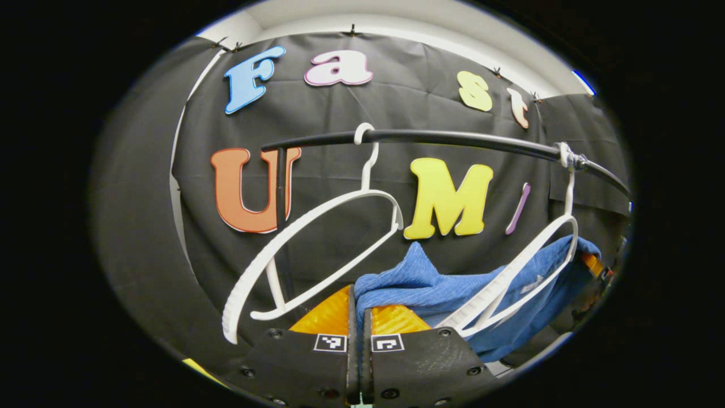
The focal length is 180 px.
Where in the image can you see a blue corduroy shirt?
(453,289)

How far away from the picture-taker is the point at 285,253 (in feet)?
1.004

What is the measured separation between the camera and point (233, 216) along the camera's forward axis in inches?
18.04

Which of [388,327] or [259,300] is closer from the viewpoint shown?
[388,327]

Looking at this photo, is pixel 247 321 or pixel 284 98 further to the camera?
pixel 247 321

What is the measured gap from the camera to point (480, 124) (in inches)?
20.09

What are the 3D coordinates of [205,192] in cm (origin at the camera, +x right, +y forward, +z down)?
(-50.2, 42.2, -5.8)

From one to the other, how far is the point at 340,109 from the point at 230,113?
36.5 centimetres

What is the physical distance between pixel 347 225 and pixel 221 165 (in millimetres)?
449

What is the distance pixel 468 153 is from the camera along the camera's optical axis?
0.522 meters

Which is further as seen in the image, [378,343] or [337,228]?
[337,228]

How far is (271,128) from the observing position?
432 mm

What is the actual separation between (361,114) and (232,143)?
40.5cm

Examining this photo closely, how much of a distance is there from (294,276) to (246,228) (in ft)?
0.774

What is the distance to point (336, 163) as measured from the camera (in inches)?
18.64

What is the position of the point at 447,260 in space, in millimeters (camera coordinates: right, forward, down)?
(326, 605, 227)

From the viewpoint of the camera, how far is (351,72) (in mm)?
428

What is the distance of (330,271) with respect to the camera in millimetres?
545

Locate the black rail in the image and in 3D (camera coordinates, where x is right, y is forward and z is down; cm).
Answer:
(453,139), at (9.0, 14.9, -7.7)

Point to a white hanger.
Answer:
(529, 267)
